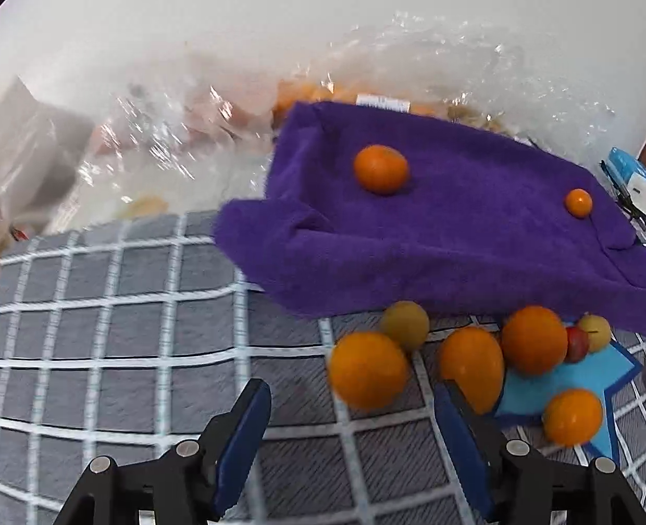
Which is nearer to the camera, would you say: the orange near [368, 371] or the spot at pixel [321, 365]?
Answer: orange near [368, 371]
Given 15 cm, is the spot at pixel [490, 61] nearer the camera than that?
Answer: no
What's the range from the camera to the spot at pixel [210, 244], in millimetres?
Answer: 188
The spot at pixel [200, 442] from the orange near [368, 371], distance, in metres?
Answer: 0.070
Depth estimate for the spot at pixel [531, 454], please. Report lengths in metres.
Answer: 0.058
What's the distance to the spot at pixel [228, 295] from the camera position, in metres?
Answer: 0.167
